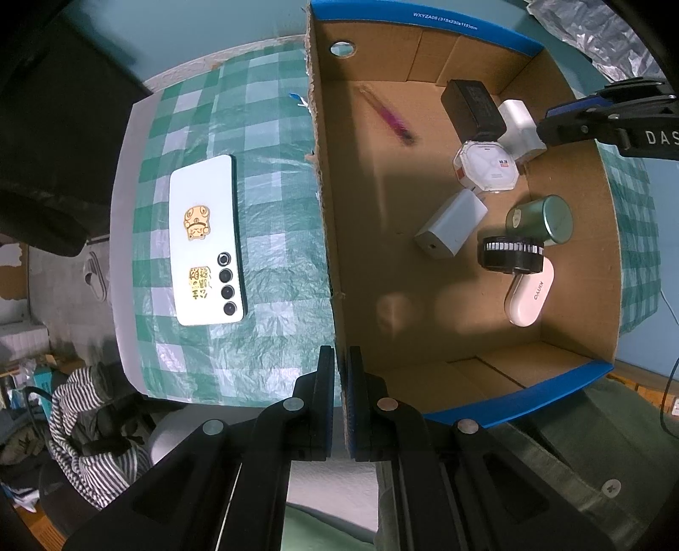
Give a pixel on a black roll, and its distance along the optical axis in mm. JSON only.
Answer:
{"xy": [512, 253], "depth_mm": 169}

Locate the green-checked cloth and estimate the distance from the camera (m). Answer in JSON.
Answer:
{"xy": [271, 126], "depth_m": 0.217}

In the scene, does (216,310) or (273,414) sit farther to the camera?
(216,310)

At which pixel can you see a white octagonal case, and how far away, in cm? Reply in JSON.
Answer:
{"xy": [487, 165], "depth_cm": 19.5}

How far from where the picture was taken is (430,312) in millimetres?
219

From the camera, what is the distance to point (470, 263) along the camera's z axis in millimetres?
218

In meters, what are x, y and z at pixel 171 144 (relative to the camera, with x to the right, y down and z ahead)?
(-0.187, -0.159, 0.217)

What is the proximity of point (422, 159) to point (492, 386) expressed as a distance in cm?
20.5

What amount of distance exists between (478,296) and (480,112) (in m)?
0.17

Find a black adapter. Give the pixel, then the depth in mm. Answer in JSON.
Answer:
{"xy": [473, 108], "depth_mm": 173}

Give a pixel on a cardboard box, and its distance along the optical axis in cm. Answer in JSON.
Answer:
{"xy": [467, 373], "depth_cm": 18.5}

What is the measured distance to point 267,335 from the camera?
0.738ft

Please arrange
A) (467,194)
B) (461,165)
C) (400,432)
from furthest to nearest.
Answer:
(461,165) → (467,194) → (400,432)

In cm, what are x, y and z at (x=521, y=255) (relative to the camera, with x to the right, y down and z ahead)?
(14.3, -2.3, 16.5)

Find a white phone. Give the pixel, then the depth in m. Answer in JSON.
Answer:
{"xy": [208, 239], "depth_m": 0.217}

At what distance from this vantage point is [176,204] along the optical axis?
21.6 centimetres

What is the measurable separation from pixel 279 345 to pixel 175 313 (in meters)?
0.11

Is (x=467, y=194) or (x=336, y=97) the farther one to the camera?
(x=336, y=97)

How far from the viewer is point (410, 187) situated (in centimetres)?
21.7

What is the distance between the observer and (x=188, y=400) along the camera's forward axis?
0.752 ft

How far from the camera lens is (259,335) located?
0.23 m

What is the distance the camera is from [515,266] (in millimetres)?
168

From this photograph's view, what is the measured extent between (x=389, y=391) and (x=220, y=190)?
0.741 feet
